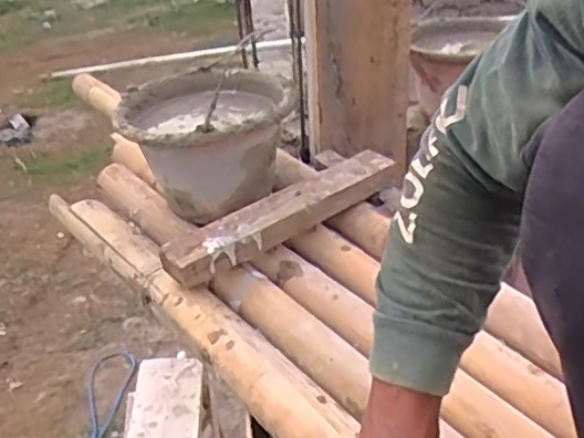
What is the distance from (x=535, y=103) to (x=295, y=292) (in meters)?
0.517

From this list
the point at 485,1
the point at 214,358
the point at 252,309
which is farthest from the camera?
the point at 485,1

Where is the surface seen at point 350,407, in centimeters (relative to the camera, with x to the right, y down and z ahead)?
(5.9, 19.2, 69.5)

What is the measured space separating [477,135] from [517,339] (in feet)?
1.303

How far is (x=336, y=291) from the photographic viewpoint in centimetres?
83.0

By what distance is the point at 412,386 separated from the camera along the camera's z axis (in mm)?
448

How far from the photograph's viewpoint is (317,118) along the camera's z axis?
122.0 cm

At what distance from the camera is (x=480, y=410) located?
0.659m

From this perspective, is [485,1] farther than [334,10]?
Yes

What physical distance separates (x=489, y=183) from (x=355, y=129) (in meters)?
0.843

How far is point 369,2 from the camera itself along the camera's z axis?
3.767 feet

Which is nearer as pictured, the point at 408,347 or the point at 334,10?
the point at 408,347

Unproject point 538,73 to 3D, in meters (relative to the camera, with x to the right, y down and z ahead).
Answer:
(0.124, -0.073, 0.346)

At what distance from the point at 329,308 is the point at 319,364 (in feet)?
0.297

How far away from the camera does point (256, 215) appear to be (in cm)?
87.7

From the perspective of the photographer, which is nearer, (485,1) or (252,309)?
(252,309)

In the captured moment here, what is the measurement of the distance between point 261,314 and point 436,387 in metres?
0.393

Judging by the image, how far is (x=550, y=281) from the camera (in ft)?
0.918

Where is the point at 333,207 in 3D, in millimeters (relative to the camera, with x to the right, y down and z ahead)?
(56, -16, 924)

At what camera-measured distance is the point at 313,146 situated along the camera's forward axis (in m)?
1.269

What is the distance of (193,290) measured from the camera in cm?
82.0

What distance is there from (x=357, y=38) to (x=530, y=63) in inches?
33.90

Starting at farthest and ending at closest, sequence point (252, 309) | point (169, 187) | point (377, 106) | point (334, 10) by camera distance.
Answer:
point (377, 106), point (334, 10), point (169, 187), point (252, 309)
